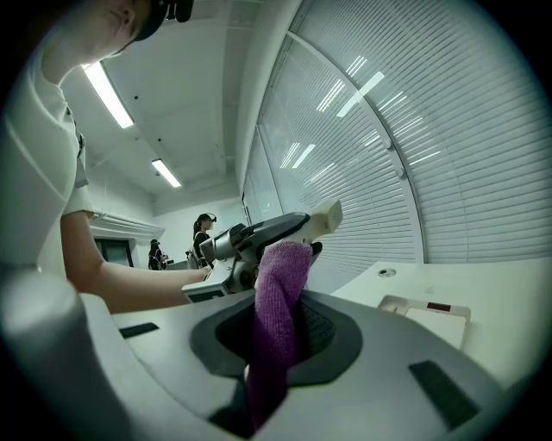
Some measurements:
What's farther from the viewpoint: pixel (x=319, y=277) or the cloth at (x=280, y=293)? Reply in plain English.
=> Pixel (x=319, y=277), by depth.
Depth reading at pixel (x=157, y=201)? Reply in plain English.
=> Around 11.8ft.
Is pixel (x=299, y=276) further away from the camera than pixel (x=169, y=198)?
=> No
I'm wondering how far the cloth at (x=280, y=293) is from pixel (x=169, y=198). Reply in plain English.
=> That's roughly 17.4ft.
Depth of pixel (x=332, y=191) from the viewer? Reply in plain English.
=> 2.2ft or so.
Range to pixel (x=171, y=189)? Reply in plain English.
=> 12.4ft from the camera.
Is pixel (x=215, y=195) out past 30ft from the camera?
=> No
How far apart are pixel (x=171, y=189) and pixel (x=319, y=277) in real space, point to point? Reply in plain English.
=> Close to 17.0ft.
